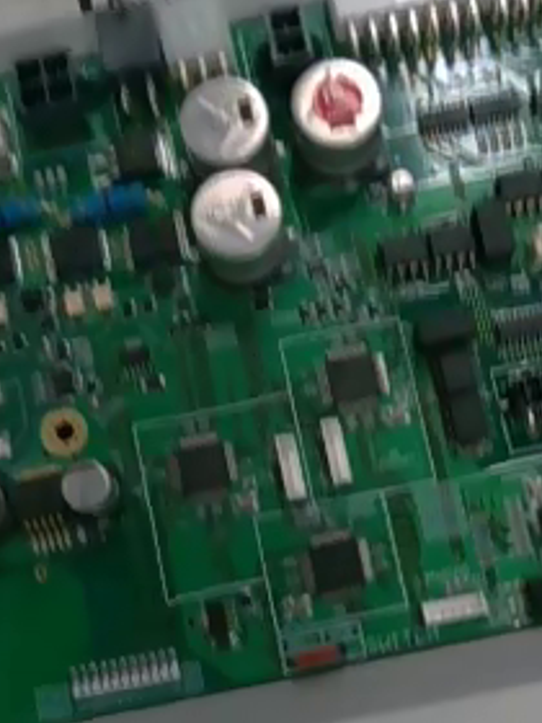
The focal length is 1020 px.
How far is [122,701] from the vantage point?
7.60 inches

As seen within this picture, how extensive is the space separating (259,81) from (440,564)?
0.105 metres

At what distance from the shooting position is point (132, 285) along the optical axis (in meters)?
0.215

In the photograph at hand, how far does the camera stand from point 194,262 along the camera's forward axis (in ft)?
0.706

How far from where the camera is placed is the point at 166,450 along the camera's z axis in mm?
206

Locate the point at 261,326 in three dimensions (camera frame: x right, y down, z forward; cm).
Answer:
(-0.2, -0.7, 21.1)

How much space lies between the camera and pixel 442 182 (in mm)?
215

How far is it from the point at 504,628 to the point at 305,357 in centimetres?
6.7

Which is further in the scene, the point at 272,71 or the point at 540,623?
the point at 272,71

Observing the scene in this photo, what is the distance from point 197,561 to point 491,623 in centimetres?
5.9

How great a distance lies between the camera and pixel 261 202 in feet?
0.663

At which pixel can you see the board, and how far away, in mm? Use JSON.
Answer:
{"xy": [300, 378], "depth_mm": 208}

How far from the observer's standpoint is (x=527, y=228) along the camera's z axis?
21.0 centimetres

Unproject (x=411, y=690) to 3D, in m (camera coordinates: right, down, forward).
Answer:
(0.027, 0.064, 0.190)

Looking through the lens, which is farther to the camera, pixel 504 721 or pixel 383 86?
pixel 504 721

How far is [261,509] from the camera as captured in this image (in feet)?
0.659

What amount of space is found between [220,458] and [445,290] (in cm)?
5.7

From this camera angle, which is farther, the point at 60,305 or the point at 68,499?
the point at 60,305
